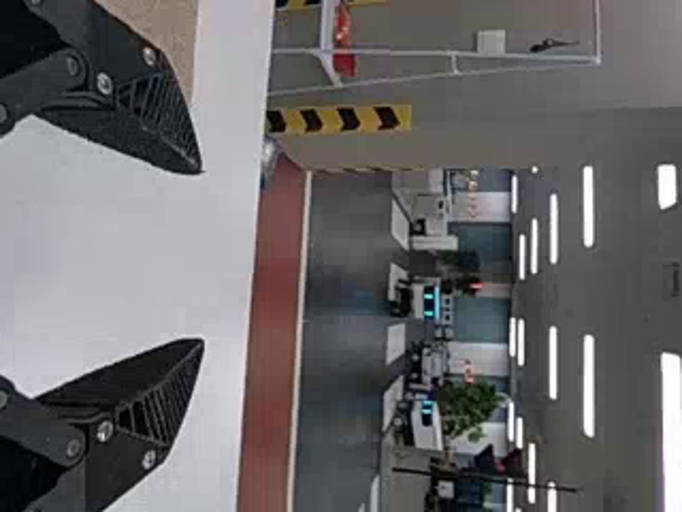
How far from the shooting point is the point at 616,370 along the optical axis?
186.47 inches

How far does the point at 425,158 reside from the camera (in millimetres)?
2669

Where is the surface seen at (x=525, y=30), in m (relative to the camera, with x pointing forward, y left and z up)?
(2.042, -0.841, 1.026)

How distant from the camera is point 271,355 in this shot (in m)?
2.853

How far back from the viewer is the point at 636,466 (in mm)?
4122

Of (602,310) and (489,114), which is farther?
(602,310)

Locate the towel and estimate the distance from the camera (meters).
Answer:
(160, 30), 0.370 meters

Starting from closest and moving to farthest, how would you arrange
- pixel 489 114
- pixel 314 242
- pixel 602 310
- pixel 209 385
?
pixel 209 385, pixel 489 114, pixel 314 242, pixel 602 310

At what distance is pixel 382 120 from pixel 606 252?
13.925ft

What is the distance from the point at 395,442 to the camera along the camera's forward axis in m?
7.020

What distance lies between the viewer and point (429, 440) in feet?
21.701

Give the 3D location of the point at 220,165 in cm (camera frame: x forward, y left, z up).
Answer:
(50.8, 12.9, 9.8)

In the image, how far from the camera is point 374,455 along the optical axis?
5816 mm

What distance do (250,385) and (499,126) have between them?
1.881 metres

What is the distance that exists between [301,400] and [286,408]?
10.25 inches

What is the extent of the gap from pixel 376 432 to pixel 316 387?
2.657m

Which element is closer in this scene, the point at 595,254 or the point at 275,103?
the point at 275,103

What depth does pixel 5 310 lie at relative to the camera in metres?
0.277
